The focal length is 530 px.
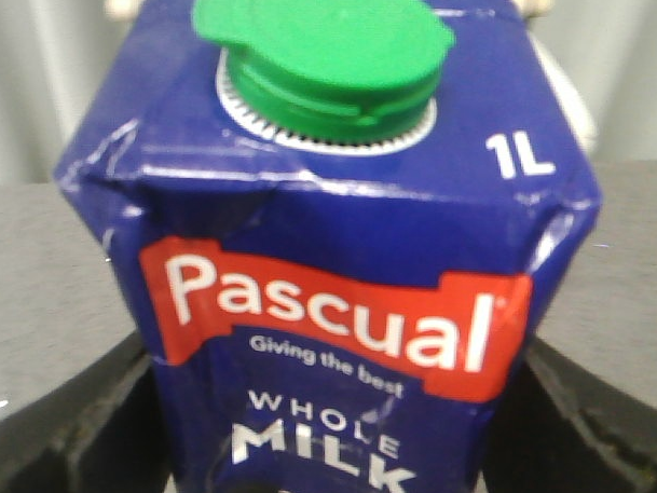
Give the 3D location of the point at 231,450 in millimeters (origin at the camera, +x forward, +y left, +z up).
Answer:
(102, 18, -38)

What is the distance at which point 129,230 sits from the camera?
72mm

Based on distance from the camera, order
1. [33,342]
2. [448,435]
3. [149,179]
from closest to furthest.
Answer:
[149,179] < [448,435] < [33,342]

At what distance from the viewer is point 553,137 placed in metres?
0.076

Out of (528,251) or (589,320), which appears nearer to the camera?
(528,251)

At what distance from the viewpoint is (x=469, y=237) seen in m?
0.070

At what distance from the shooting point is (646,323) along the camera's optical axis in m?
0.350

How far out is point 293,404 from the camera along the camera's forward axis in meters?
0.095

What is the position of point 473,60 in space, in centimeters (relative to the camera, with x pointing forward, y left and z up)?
(8.5, -2.3, 3.0)

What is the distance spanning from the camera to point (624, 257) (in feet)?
1.321

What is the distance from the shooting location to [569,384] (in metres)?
0.077

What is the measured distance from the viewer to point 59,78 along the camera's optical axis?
1.346 ft

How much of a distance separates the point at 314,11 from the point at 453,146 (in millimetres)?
27

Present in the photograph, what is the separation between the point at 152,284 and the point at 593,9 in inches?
18.55

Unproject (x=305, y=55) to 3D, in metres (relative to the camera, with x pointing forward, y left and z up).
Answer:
(0.067, 0.003, 0.024)

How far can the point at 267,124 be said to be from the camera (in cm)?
7.2

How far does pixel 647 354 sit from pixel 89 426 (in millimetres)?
345

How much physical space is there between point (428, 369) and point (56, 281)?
0.336 meters

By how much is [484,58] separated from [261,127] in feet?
0.130

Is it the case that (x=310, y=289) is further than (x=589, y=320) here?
No

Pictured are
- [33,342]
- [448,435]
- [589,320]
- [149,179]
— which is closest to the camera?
[149,179]

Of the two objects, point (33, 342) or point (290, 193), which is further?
point (33, 342)
